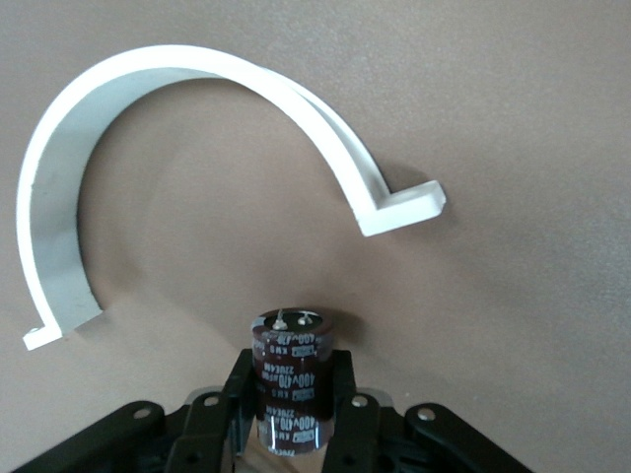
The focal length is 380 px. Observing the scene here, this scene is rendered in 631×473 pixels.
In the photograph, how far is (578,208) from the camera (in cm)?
12.9

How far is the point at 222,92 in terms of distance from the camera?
150 millimetres

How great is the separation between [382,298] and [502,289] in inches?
1.78

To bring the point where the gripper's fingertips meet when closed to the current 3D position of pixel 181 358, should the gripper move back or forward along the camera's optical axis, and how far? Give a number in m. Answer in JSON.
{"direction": "forward", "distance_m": 0.026}

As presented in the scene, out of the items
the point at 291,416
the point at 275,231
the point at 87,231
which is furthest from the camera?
the point at 87,231

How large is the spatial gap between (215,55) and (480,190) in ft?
0.333

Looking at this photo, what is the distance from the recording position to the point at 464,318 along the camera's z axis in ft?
0.488

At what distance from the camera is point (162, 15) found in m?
0.148

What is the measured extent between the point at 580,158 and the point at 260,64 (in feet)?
0.383

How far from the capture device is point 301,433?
0.134 m

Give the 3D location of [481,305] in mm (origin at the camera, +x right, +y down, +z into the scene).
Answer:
(62, 25, 146)

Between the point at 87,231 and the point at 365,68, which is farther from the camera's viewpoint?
the point at 87,231

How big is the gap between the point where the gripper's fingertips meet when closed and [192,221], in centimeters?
8.4

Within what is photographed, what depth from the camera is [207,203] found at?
165 millimetres

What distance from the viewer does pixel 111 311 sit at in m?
0.195

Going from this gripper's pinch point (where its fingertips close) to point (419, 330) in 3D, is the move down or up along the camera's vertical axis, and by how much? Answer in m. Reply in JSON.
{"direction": "up", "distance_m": 0.026}

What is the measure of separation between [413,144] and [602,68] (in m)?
0.060

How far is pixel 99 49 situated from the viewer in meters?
0.159

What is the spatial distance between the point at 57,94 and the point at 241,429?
0.163m

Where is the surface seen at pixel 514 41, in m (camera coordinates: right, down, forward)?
(0.063, -0.064, 0.121)

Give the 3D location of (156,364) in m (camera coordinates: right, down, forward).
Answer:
(-0.084, 0.064, 0.196)

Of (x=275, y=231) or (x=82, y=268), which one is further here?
(x=82, y=268)

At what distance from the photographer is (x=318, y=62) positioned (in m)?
0.138

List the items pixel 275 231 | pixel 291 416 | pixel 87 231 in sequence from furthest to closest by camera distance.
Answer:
pixel 87 231 > pixel 275 231 > pixel 291 416

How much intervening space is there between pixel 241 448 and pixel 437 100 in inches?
5.35

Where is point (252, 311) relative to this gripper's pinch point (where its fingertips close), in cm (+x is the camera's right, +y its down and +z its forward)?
(-1.9, -3.0, 0.9)

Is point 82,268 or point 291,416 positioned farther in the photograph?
point 82,268
